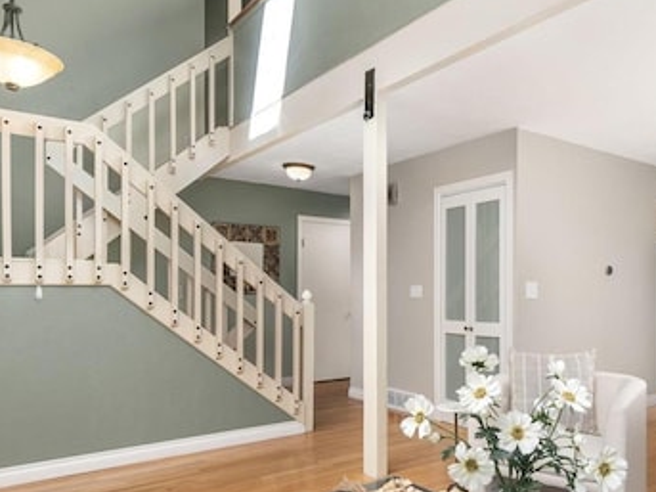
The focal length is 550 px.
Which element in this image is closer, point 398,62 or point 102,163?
point 398,62

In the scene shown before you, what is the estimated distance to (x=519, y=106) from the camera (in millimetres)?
3780

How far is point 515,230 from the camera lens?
4108 millimetres

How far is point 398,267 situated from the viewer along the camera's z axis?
5.29 metres

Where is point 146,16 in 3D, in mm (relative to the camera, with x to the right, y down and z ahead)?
(-1788, -2298, 6349)

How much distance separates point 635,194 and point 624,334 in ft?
4.47

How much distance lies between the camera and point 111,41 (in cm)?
616

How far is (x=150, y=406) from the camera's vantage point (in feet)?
12.9

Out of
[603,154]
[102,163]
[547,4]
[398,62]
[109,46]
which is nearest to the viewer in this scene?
[547,4]

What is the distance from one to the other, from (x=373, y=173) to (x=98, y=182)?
1.89 metres

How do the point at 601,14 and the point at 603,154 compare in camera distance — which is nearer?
the point at 601,14

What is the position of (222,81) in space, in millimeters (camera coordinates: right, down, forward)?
(-929, -1501, 5613)

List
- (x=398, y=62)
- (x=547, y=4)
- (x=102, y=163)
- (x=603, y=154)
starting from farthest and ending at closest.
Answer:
1. (x=603, y=154)
2. (x=102, y=163)
3. (x=398, y=62)
4. (x=547, y=4)

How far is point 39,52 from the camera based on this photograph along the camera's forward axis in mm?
3561

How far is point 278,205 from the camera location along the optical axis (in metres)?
7.02

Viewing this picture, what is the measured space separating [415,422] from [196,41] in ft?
20.1

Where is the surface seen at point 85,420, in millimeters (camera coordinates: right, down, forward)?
(-1559, 1163, 3744)

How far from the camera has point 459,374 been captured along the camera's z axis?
14.9ft

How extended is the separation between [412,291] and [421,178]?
1.05 m

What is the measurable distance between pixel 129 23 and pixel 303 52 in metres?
2.78

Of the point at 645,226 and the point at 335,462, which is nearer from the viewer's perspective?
the point at 335,462

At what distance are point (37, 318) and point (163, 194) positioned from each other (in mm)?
1195

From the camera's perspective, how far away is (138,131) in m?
5.66
